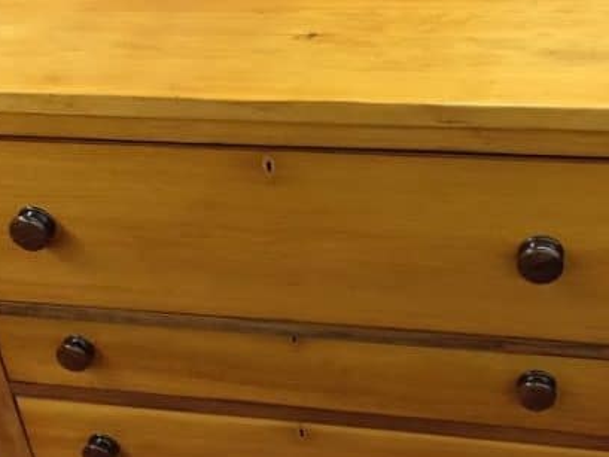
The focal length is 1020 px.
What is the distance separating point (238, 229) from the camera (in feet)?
3.57

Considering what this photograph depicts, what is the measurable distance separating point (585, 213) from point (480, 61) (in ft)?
0.61

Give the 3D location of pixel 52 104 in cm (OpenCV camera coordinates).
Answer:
(-25, -12, 103)

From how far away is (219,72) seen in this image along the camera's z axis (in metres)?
1.05

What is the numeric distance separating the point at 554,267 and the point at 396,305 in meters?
0.18

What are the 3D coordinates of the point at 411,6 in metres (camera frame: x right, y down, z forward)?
(0.12, -0.25, 1.17)

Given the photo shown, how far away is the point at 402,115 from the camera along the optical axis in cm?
96

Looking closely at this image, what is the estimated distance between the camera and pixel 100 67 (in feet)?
3.52

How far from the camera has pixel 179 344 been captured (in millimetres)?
1207

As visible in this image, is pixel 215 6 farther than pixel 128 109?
Yes

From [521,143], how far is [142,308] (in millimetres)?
481

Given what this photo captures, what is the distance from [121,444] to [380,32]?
0.63m

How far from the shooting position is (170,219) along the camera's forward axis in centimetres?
110

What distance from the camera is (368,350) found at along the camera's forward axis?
3.78ft

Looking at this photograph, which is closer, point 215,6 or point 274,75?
point 274,75

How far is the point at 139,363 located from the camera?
48.9 inches

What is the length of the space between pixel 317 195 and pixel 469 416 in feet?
1.10

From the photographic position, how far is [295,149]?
102 centimetres

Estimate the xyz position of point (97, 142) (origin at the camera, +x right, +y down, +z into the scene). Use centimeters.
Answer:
(-21, -9, 107)

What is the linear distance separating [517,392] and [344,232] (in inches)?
10.8

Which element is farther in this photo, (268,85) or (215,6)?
(215,6)
